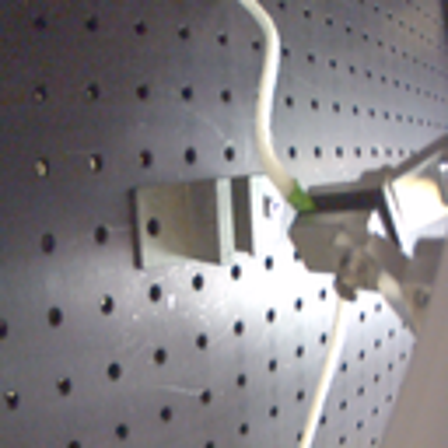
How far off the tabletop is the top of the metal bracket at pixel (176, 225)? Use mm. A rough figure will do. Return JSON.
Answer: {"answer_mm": 29}
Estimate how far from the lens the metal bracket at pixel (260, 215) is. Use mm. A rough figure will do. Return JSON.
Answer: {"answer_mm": 181}
